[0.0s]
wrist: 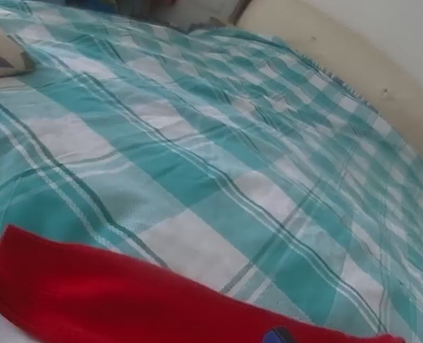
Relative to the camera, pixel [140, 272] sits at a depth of 20.9 cm.
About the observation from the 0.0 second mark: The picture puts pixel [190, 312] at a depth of 20.5 cm.
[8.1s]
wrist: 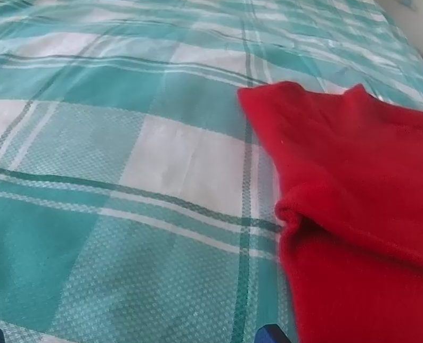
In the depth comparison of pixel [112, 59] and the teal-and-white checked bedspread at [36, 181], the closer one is the teal-and-white checked bedspread at [36, 181].
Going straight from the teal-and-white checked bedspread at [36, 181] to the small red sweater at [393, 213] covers 23.0 cm.
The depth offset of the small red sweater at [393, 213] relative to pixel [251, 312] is 6.8 cm.
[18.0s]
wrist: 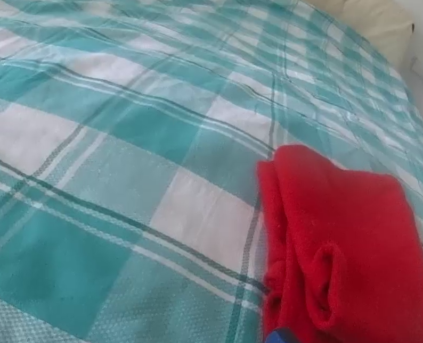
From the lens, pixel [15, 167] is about 20.9 cm away.
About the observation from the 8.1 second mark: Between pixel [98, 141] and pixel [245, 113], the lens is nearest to pixel [98, 141].
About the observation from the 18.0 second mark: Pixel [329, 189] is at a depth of 30.2 cm.
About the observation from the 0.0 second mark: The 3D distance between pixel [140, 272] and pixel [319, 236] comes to 26.7 cm.
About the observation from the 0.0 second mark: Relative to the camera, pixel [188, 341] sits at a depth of 18.8 cm.
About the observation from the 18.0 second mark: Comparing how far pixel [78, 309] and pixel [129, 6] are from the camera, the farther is pixel [129, 6].
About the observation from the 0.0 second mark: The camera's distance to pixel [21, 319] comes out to 14.1 cm.
